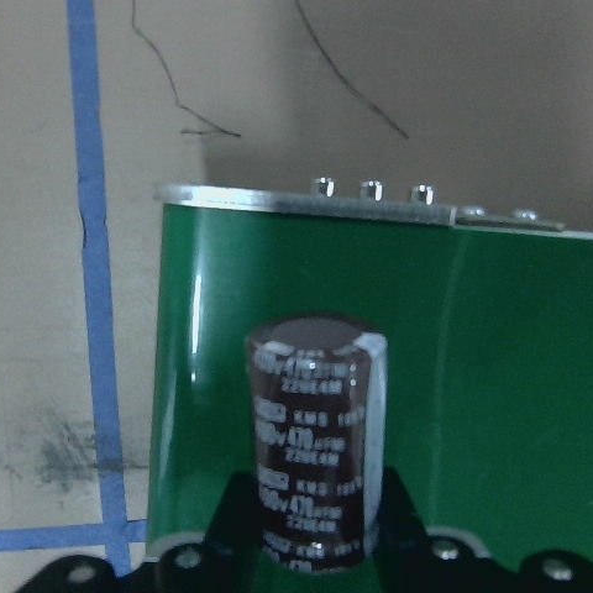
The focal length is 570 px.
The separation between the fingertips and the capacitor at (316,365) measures 2.3 inches.
